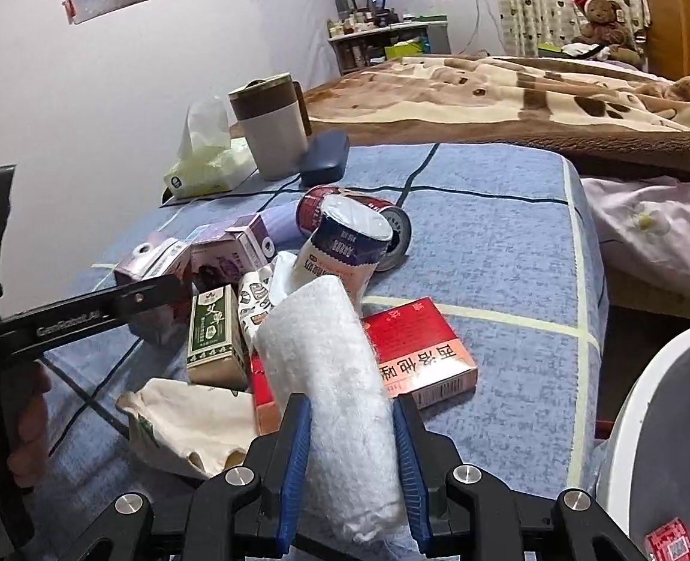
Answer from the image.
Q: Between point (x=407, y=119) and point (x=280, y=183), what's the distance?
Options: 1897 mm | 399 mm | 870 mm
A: 399 mm
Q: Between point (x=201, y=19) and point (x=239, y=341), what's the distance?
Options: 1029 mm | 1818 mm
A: 1818 mm
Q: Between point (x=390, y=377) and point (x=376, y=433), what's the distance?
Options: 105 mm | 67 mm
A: 67 mm
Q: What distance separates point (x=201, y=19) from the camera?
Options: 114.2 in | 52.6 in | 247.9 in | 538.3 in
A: 52.6 in
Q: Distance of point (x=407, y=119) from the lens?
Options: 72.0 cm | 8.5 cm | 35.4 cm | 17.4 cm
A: 72.0 cm
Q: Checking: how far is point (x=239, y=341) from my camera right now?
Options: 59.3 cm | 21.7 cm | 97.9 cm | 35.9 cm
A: 21.7 cm
